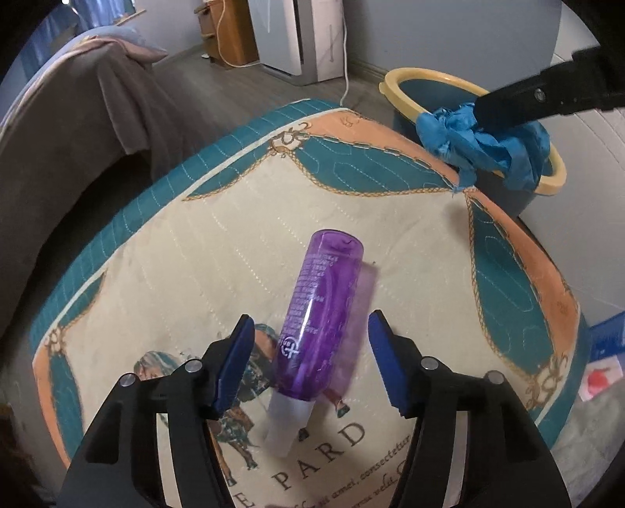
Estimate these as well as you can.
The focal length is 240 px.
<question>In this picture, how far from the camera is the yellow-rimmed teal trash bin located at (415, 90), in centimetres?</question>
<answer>26.2 cm.</answer>
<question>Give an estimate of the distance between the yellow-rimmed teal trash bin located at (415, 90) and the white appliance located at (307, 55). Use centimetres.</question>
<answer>67.5 cm.</answer>
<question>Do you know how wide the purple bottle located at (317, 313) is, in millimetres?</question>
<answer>28 mm.</answer>
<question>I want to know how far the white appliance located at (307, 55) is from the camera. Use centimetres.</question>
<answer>66.3 cm.</answer>
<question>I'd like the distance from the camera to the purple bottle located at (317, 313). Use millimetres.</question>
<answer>111 mm.</answer>
